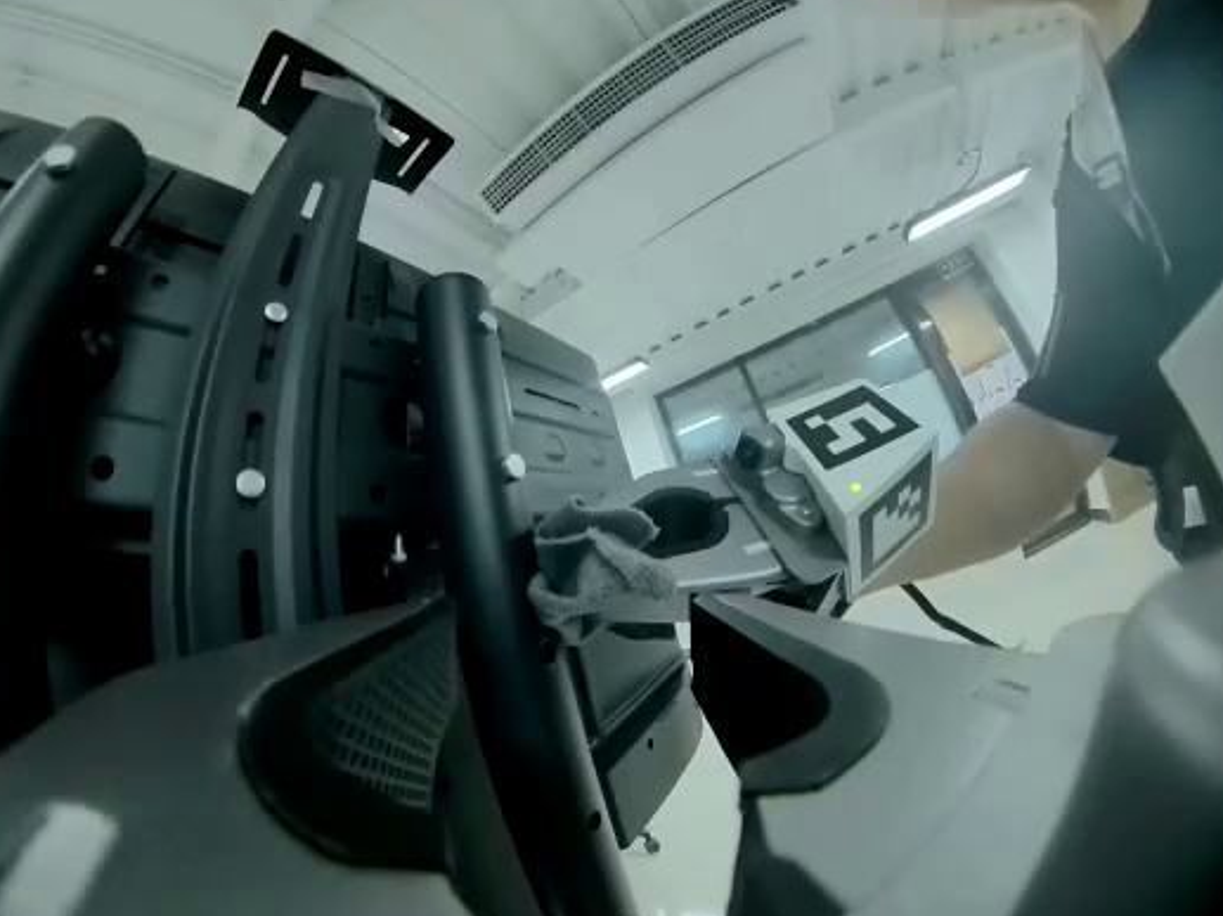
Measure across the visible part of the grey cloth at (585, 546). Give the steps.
True size ≈ 4.2 cm
Opposite edges: (563, 504), (612, 599)
Size in the image = √((612 − 563)² + (599 − 504)²) = 107 px
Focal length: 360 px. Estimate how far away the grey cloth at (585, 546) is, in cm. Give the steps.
Depth = focal length × true size / size in the image = 360 × 4.2 / 107 = 14.1 cm
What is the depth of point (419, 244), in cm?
168.4
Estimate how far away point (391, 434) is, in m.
0.191
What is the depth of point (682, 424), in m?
3.764
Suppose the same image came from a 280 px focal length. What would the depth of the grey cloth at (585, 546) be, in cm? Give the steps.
Depth = focal length × true size / size in the image = 280 × 4.2 / 107 = 11.0 cm
